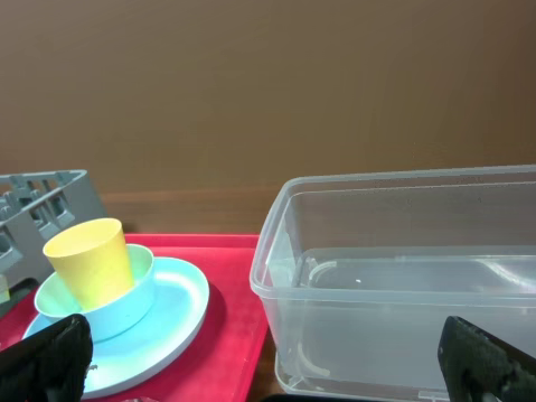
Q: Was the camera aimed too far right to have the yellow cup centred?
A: Yes
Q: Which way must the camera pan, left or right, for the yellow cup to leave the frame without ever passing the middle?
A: Right
